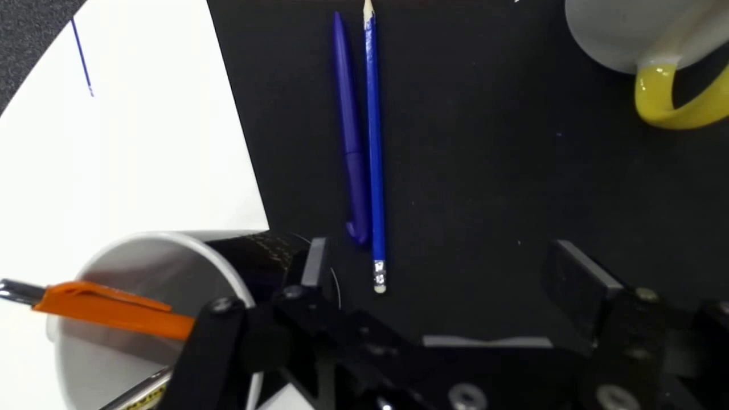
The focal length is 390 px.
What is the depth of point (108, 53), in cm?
27.7
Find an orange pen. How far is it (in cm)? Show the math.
Pixel: (119, 310)
Endpoints: (92, 323), (100, 284)
Size in pixels = √((100 - 92)² + (323 - 284)²) = 40 px
Real size ≈ 1.5 cm
Depth = focal length · real size / size in pixels = 390 · 1.5 / 40 = 14.6 cm
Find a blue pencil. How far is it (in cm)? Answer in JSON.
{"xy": [374, 148], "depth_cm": 22.6}
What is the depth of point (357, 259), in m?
0.23
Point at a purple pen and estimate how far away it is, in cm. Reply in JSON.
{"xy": [351, 131], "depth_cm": 22.7}
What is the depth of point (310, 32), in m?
0.24
